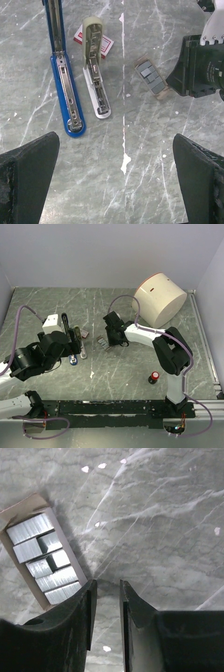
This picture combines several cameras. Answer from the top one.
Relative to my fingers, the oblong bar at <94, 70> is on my left.
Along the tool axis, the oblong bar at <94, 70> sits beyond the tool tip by 19.4 cm.
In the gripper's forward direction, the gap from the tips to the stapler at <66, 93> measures 16.0 cm.
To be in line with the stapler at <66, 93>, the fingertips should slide 9.2 cm to the left.
